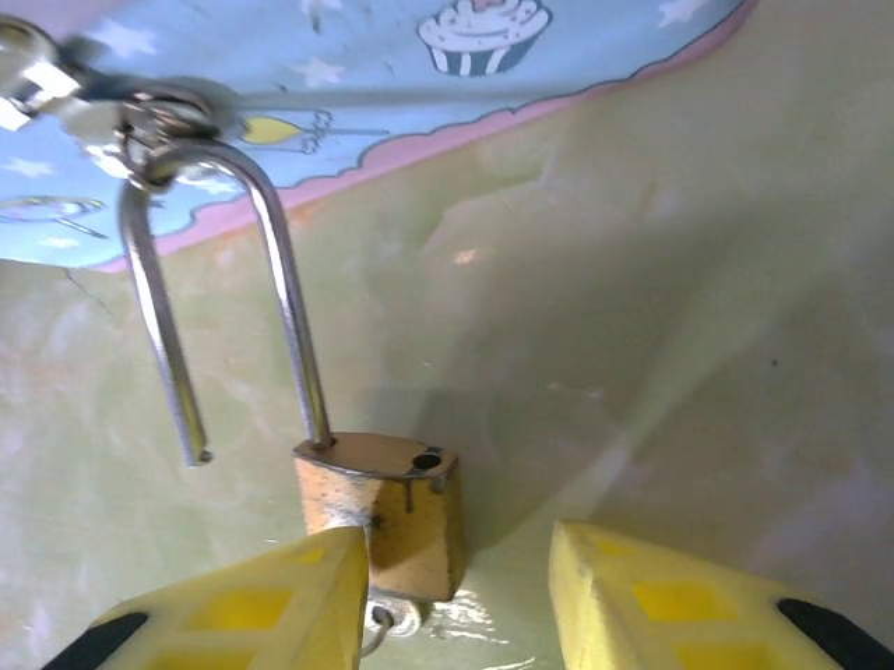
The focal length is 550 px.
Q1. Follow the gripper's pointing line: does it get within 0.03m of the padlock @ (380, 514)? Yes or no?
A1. yes

